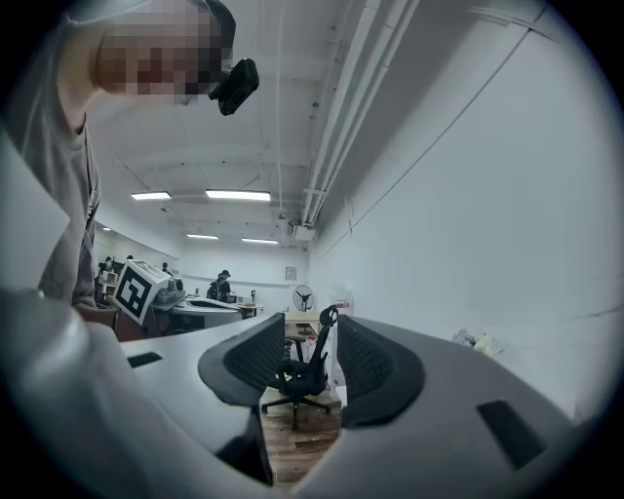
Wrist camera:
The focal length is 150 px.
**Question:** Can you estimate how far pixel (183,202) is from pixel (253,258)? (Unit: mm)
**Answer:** 3349 mm

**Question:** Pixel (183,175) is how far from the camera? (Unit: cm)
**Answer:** 280.2 cm

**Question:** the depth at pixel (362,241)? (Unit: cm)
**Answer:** 176.9 cm

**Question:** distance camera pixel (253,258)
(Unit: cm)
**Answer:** 594.7 cm

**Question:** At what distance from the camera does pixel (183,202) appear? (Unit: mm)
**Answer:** 3602 mm

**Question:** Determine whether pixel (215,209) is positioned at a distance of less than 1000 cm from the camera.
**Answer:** Yes

